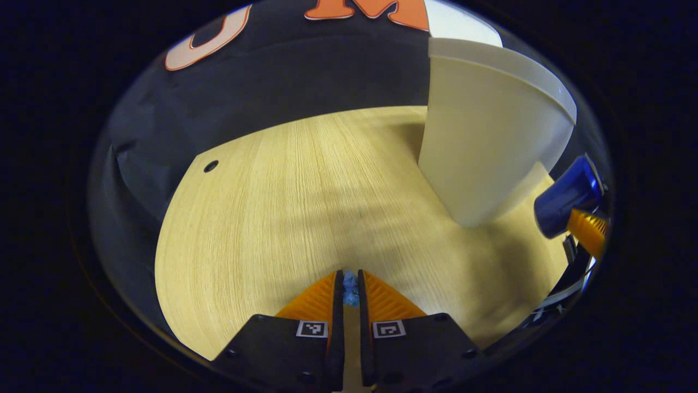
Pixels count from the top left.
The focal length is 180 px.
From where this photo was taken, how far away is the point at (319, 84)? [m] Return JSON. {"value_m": 0.313}
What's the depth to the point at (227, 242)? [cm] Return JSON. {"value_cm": 18.2}
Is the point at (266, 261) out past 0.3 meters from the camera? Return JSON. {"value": false}
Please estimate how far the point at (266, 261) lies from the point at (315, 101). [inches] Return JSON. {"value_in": 15.2}
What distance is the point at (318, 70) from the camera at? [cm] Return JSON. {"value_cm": 28.2}
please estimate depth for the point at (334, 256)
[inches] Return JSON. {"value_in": 6.6}
